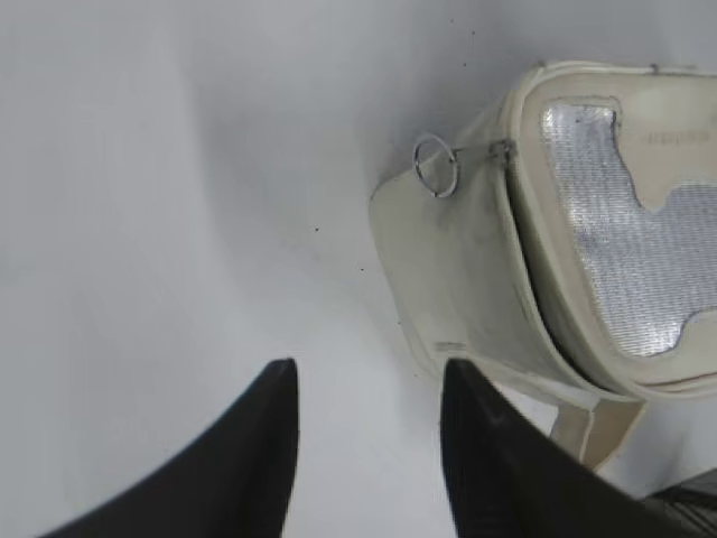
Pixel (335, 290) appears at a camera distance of 32.6 centimeters.
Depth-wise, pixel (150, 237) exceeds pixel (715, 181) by 4.1 centimeters.
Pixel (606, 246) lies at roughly 22.8 centimeters from the camera.
